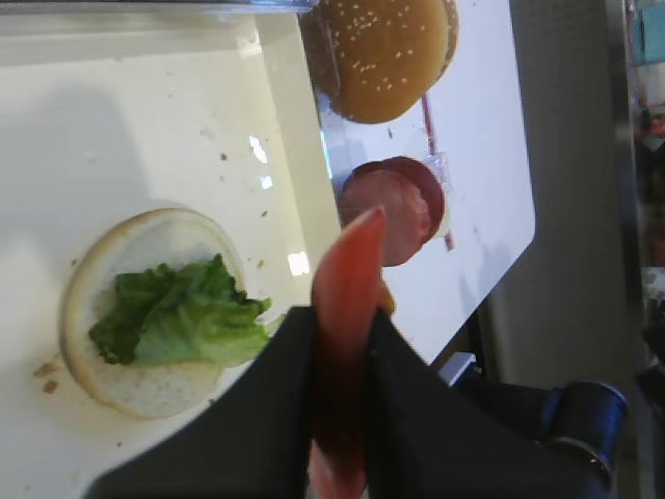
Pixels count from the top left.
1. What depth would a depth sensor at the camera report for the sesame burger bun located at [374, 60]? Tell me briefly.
Around 28.3 cm.
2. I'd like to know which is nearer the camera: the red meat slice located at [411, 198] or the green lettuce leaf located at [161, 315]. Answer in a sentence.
Pretty sure it's the green lettuce leaf.
